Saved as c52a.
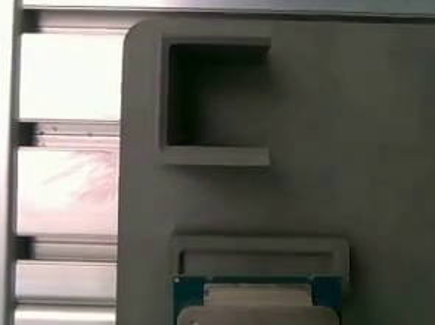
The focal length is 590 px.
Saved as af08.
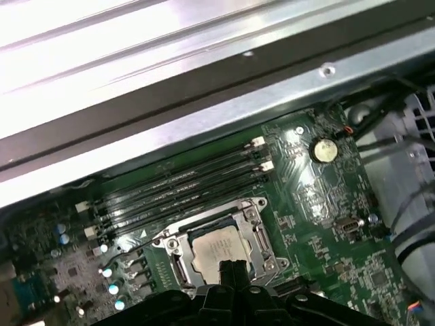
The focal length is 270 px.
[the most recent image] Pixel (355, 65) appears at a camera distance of 8.1 cm.
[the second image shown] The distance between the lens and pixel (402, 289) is 23.7 cm.
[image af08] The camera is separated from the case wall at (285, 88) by 7.9 cm.
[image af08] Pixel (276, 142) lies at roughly 23.3 cm from the camera.
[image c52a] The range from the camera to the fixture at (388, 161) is 19.7 cm.
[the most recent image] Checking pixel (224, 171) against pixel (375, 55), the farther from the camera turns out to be pixel (224, 171).
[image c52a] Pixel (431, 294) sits 19.9 cm from the camera.
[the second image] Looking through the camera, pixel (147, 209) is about 22.6 cm away.
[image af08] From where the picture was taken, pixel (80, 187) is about 20.7 cm away.
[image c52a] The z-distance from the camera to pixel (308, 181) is 19.8 cm.
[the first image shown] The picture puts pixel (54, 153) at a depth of 20.5 cm.
